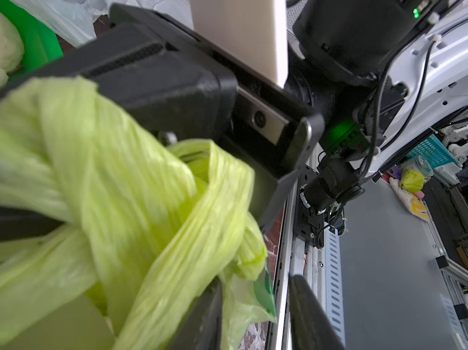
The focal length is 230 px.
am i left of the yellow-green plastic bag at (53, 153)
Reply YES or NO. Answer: NO
